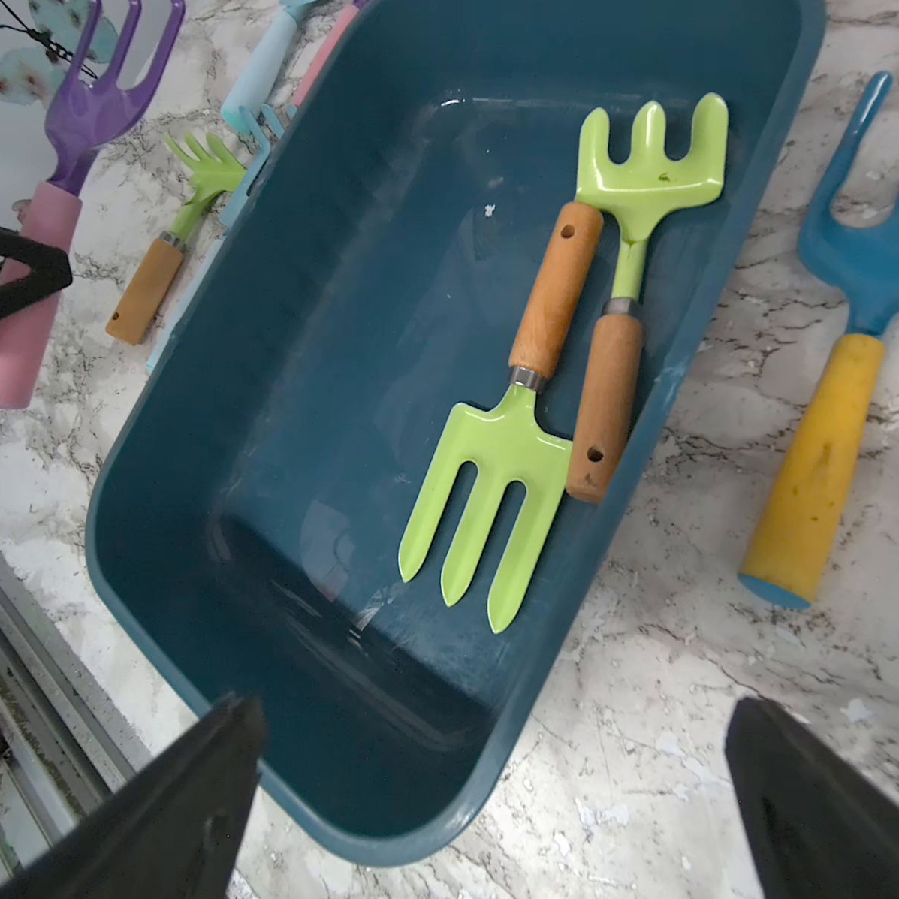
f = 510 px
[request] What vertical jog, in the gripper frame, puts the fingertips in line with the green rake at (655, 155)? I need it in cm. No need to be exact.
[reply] up: 10 cm
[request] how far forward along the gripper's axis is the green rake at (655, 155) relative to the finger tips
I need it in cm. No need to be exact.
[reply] 21 cm
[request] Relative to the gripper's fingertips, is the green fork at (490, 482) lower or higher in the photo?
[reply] higher
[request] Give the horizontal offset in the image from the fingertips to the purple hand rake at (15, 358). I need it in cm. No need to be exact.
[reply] left: 22 cm
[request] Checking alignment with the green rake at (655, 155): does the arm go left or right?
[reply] right
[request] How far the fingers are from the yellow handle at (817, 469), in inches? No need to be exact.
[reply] 6 in
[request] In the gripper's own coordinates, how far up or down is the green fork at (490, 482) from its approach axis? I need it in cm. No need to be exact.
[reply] down: 3 cm
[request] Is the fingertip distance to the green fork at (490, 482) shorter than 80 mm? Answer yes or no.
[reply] no
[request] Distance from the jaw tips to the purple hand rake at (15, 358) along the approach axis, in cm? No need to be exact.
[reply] 16 cm
